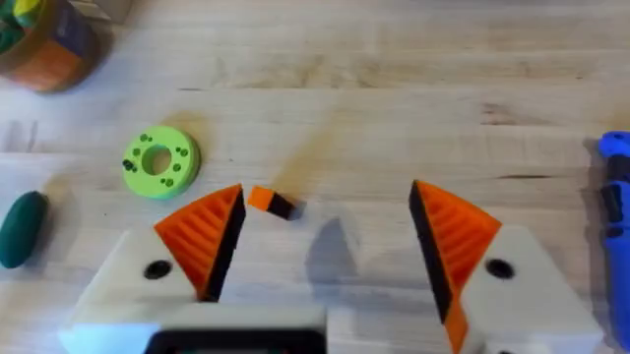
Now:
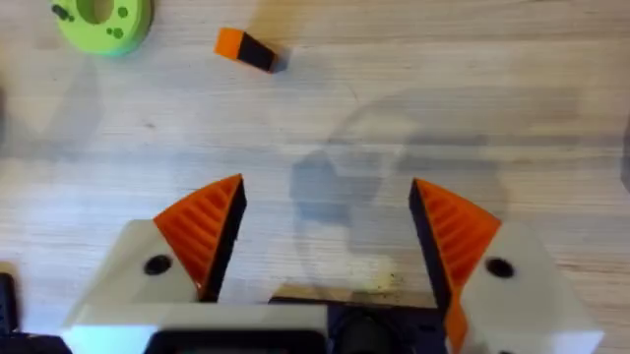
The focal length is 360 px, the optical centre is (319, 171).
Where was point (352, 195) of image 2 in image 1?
[353, 335]
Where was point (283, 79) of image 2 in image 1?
[298, 225]
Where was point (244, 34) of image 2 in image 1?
[274, 193]
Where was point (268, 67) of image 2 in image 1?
[286, 215]
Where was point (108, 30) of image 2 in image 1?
[162, 180]
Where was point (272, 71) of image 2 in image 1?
[289, 219]
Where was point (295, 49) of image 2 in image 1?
[309, 202]
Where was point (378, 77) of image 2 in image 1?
[376, 228]
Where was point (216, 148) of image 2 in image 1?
[232, 283]
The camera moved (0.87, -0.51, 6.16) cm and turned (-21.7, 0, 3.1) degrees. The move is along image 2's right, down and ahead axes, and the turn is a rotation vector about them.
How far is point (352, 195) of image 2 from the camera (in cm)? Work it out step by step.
Match in image 1: (353, 335)
Lens distortion: small
With the camera's turn undone = (353, 335) rotated by (21.7, 0, -3.1) degrees = (355, 187)
Disparity in y = 187 − 195 = -8 px, too small to triangulate
Depth by eye ≈ 33.9 cm
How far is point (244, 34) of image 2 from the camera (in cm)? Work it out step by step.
Match in image 1: (274, 193)
Lens distortion: small
With the camera's turn undone = (274, 193) rotated by (21.7, 0, -3.1) degrees = (269, 55)
Disparity in x = 269 − 244 = 25 px
Pixels from centre = 269 − 319 = -50 px
Depth = (focal length × move right − pixels from centre × move ahead) ÷ disparity = (360 × 0.87 − (-50) × 6.16) ÷ 25 = (313.2 − (-308)) ÷ 25 = 621.2 ÷ 25 = 24.8 cm
